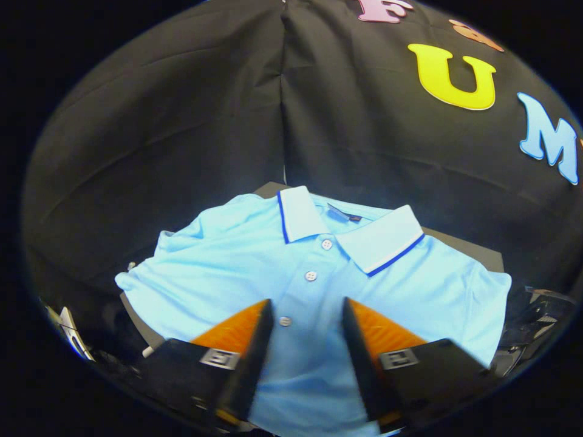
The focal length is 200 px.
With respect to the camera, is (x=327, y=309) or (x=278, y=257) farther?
(x=278, y=257)

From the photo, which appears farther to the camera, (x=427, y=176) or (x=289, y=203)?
(x=427, y=176)

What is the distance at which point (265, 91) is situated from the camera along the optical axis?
0.535m

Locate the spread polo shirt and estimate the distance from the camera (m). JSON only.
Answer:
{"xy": [235, 267], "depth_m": 0.181}

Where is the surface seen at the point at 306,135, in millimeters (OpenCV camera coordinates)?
(49, -347, 666)

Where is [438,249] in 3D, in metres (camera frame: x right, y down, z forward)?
(0.163, 0.038, 0.176)

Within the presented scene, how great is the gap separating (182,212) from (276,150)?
0.413 meters

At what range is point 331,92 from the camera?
53.6 centimetres

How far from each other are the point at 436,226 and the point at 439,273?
0.652 metres

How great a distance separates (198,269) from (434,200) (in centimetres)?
75.9

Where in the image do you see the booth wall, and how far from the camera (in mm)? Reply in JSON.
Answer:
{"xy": [174, 121], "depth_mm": 432}

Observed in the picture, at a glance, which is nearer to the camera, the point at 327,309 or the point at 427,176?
the point at 327,309

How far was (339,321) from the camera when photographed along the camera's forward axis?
0.129 meters

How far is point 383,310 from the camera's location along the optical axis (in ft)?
0.432

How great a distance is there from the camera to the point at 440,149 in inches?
19.13

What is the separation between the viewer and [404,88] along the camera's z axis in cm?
43.1

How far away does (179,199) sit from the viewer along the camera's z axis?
1.863 feet

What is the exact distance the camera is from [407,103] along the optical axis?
0.461m

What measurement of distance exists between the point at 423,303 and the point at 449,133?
646mm
